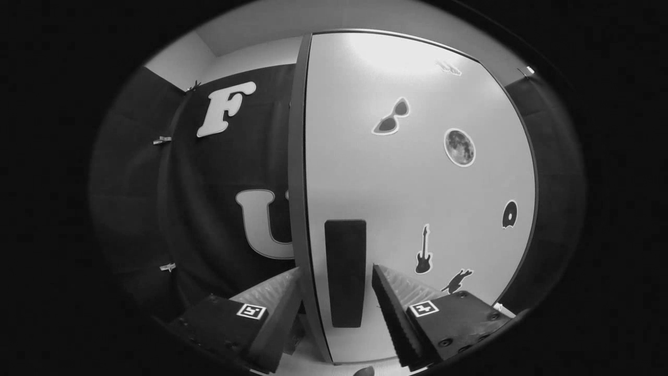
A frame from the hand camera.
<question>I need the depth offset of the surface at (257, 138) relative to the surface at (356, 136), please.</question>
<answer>The distance from the camera to the surface at (257, 138) exceeds that to the surface at (356, 136) by 30.3 cm.</answer>
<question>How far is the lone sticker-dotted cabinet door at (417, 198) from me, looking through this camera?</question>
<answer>From the viewpoint of this photo, the lone sticker-dotted cabinet door at (417, 198) is 13.9 cm away.</answer>
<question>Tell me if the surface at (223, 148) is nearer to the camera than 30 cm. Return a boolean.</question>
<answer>false</answer>
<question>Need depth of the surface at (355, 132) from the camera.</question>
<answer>The surface at (355, 132) has a depth from the camera of 14.0 cm.</answer>
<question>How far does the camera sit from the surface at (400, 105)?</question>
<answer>The distance from the camera to the surface at (400, 105) comes out to 13.9 cm.</answer>
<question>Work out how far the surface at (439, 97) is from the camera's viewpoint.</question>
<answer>From the lens, the surface at (439, 97) is about 14.1 cm away.</answer>
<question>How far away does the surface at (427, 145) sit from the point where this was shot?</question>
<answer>From the viewpoint of this photo, the surface at (427, 145) is 14.0 cm away.</answer>
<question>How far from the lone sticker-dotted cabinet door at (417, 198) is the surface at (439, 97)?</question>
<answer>The Euclidean distance from the surface at (439, 97) to the lone sticker-dotted cabinet door at (417, 198) measures 14.5 cm.</answer>
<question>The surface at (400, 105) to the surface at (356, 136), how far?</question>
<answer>The segment joining the surface at (400, 105) and the surface at (356, 136) has a length of 6.4 cm.</answer>
